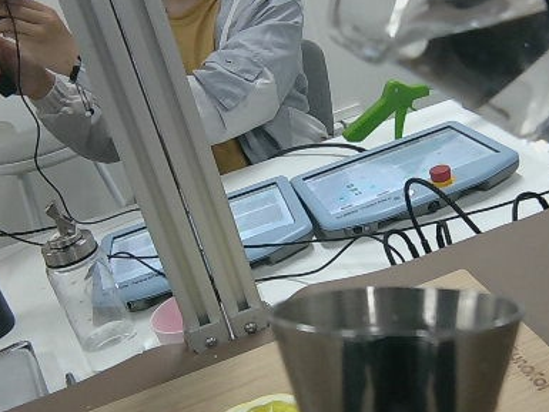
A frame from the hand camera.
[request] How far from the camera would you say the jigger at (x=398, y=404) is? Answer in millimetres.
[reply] 129
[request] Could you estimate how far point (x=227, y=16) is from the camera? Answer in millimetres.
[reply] 1208
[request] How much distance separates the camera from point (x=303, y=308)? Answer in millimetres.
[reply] 178
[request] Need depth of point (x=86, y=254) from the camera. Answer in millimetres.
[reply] 687
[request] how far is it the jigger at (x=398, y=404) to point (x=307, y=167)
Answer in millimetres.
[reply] 1015
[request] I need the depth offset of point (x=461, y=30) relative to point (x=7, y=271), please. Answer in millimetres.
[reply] -912
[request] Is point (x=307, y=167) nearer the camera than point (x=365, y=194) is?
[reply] no
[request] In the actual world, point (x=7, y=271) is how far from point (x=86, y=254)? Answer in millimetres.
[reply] 486
